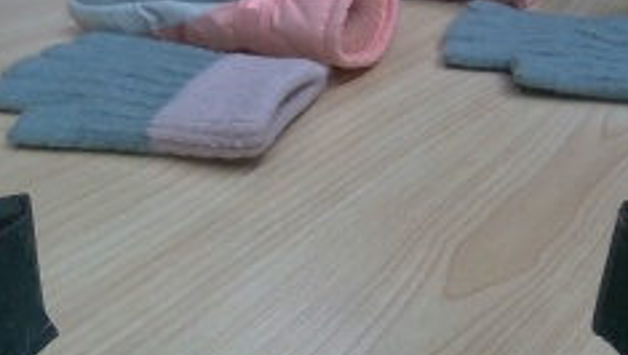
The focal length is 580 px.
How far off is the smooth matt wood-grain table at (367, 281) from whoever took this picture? 18.1 centimetres
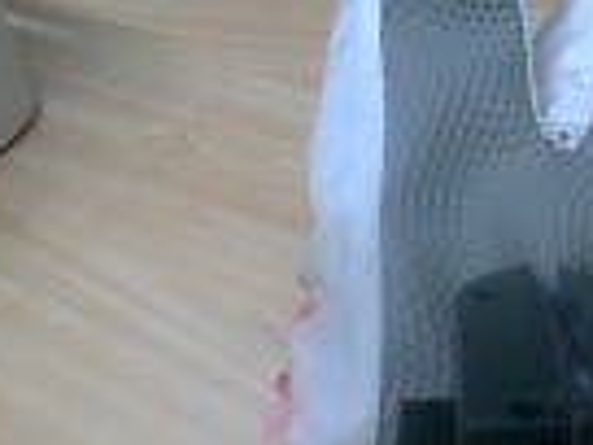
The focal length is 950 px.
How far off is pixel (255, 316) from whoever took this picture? 30.3 centimetres
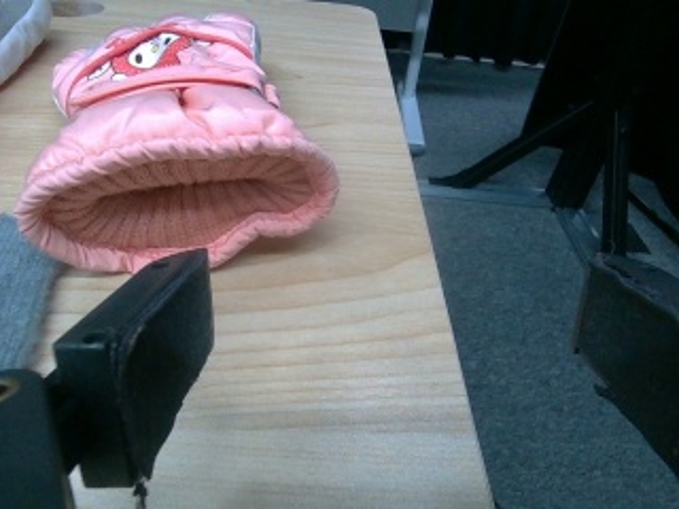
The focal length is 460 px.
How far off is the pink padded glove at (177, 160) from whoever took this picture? 13.3 centimetres
